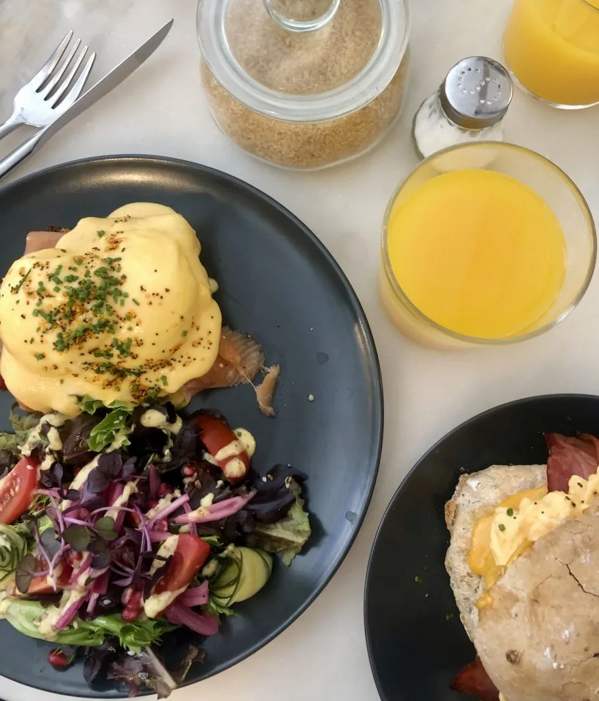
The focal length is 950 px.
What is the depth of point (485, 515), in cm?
42.3
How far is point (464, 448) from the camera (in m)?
0.44
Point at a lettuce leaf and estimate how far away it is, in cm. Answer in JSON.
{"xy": [285, 529], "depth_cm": 44.0}
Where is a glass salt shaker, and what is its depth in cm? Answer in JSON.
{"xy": [464, 107], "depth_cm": 42.2}
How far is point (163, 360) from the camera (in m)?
0.44
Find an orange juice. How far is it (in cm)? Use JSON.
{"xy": [477, 253], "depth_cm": 42.4}
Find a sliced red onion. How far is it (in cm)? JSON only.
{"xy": [215, 510], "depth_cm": 43.7}
